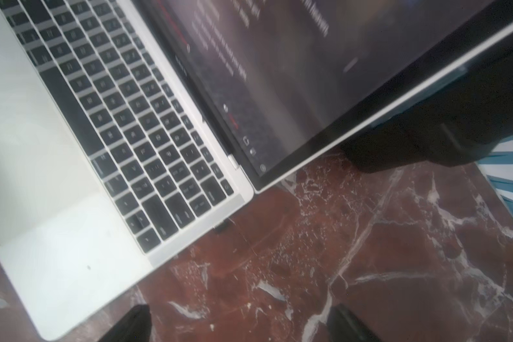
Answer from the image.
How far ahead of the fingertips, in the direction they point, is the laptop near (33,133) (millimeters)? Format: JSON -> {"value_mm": 135}
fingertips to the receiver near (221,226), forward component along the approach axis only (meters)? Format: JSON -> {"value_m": 0.125}
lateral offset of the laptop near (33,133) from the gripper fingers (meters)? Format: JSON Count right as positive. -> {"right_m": -0.188}
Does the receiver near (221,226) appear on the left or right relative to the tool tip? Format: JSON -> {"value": "left"}
